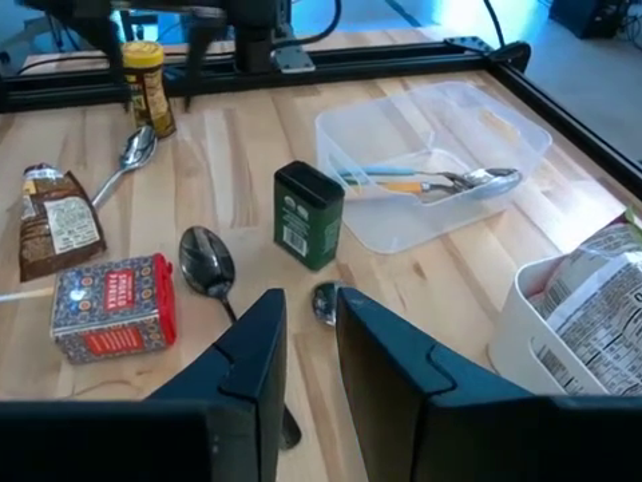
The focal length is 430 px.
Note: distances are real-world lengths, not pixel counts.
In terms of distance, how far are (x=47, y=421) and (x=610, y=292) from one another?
11.65 inches

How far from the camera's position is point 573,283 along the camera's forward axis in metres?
0.283

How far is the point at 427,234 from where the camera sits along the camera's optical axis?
44.1cm

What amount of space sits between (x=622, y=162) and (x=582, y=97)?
238.0cm

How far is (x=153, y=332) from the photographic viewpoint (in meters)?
0.306

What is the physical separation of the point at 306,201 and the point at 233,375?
0.284 metres

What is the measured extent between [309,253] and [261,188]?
0.131 metres

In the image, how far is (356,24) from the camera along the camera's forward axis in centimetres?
310.1

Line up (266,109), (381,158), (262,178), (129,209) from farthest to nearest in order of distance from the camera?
(266,109) → (381,158) → (262,178) → (129,209)

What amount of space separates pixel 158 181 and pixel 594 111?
258.5cm

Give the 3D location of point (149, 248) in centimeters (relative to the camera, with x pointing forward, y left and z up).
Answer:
(39.9, 16.3, -0.7)

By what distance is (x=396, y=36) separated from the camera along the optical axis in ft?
2.525

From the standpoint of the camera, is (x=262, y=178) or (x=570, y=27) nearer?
(x=262, y=178)

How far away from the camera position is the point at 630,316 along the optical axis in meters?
0.252

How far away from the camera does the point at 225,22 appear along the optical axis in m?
0.360

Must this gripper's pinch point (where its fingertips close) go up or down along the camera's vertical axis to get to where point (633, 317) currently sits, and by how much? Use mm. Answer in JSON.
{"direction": "down", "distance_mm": 24}

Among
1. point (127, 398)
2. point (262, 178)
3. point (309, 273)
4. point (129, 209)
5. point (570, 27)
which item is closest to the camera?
point (127, 398)

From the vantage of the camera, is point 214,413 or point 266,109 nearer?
point 214,413

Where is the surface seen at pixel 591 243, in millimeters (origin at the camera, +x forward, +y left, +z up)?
(292, -171, -1)

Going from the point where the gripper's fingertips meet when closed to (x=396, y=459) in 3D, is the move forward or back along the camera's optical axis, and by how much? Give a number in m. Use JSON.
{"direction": "back", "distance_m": 0.039}

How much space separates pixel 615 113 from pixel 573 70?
506 mm

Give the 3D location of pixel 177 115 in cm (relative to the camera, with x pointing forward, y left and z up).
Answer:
(56.9, 19.4, 16.9)

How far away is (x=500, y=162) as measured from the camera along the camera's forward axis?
0.536 metres

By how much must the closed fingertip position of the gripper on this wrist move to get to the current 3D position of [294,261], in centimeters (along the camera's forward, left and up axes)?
(29.2, 2.5, -0.1)

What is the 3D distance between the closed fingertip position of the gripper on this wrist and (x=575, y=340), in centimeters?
22.3

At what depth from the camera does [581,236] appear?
0.456m

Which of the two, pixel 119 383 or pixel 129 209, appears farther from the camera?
pixel 129 209
